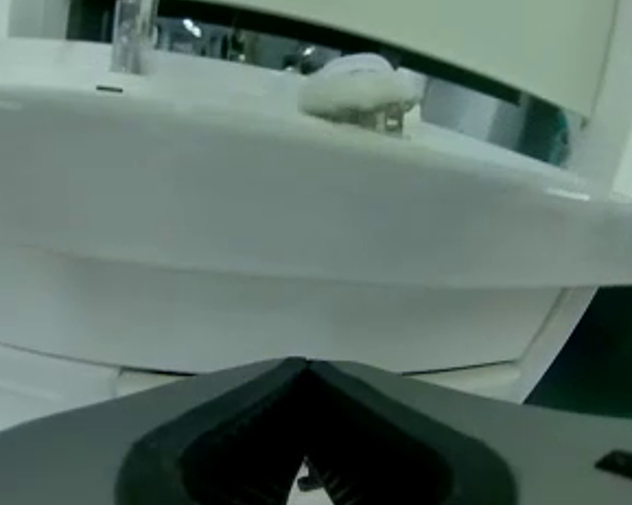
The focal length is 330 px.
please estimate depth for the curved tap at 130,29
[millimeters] It's 345 mm away.
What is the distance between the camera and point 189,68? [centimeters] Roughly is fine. Point 189,68 sits about 45 cm away.
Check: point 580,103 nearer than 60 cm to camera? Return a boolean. false
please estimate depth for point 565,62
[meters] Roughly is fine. It's roughly 0.77 m from the lens.
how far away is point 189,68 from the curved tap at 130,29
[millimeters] Just about 121 mm.
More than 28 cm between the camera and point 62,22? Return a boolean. true
